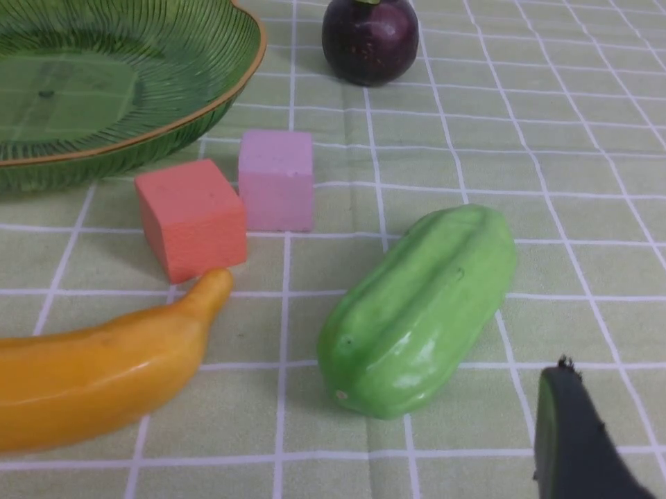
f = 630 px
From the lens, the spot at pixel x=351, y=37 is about 39.8cm away.
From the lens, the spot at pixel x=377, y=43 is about 39.7cm away.
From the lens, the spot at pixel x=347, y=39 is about 40.0cm away.
